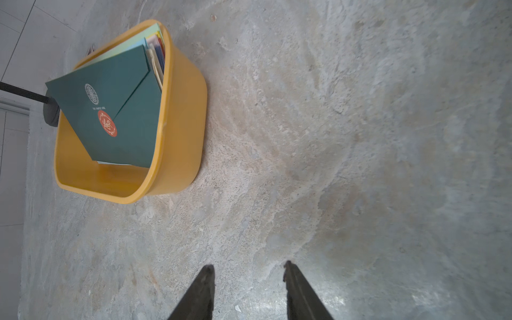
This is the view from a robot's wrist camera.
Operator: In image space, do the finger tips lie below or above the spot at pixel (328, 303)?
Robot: Above.
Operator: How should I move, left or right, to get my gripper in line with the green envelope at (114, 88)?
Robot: Left.
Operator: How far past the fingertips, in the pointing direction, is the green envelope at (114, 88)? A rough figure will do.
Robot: About 14 centimetres.
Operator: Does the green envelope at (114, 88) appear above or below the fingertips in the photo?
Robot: Above.
